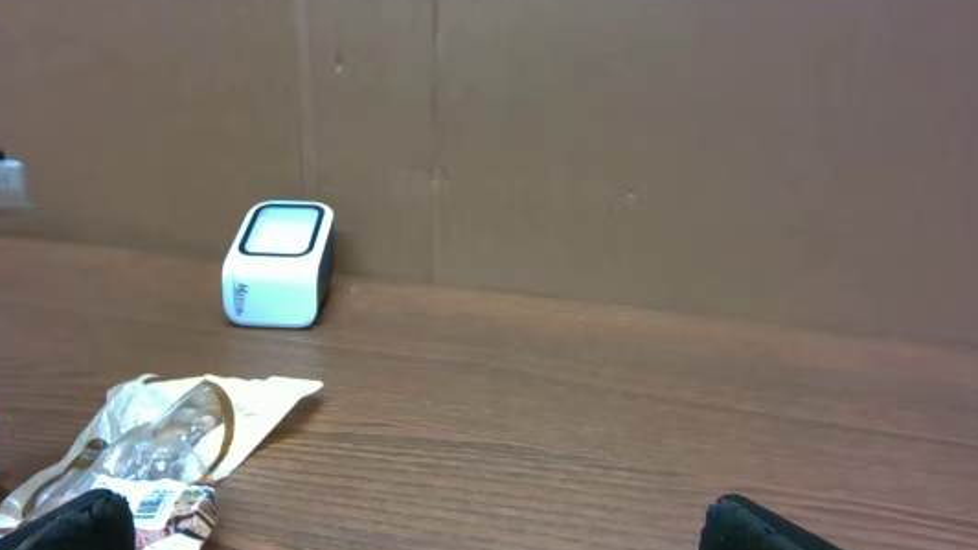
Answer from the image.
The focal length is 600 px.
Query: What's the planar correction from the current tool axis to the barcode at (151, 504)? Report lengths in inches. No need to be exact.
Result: It's 5 in left and 6 in down.
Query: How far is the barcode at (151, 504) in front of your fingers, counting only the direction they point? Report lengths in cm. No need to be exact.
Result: 16 cm in the pointing direction.
